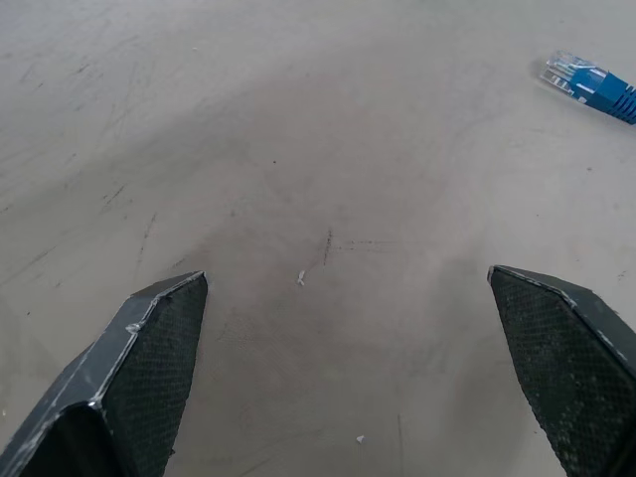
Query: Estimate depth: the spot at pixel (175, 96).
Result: 138 millimetres
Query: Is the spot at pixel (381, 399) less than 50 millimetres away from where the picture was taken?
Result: no
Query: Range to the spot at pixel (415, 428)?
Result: 94 millimetres
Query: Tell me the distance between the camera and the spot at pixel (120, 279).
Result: 104 millimetres
